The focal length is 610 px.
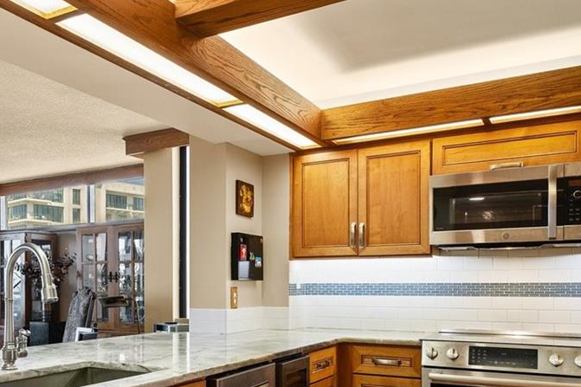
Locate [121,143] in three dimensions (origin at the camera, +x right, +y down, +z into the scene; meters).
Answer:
(-1.53, -0.46, 5.48)

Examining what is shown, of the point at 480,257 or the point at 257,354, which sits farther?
the point at 480,257

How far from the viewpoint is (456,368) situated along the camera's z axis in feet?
11.9

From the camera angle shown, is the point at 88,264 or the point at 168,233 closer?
the point at 168,233

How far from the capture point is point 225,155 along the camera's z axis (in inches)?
165

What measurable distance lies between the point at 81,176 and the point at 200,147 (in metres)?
2.85

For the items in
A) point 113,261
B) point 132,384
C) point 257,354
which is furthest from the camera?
point 113,261

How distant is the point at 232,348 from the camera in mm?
3074

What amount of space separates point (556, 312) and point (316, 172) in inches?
67.6

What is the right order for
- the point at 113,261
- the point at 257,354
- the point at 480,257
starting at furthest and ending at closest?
the point at 113,261 → the point at 480,257 → the point at 257,354

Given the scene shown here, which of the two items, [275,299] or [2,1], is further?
[275,299]

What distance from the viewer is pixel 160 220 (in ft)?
16.3

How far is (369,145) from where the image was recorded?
14.7ft

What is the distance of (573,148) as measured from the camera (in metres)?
4.06

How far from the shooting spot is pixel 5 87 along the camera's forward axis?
3.83 metres

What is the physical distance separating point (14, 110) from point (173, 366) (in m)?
2.86

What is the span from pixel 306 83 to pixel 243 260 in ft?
3.90

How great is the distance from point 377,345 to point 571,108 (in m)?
1.66

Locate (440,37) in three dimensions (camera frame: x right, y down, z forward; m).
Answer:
(0.71, -0.77, 3.63)

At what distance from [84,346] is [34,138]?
2.88 m

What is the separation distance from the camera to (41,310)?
612 centimetres

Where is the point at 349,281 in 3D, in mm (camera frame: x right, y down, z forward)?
(389, 655, 4605)

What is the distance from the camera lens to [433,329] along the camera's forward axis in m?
4.36
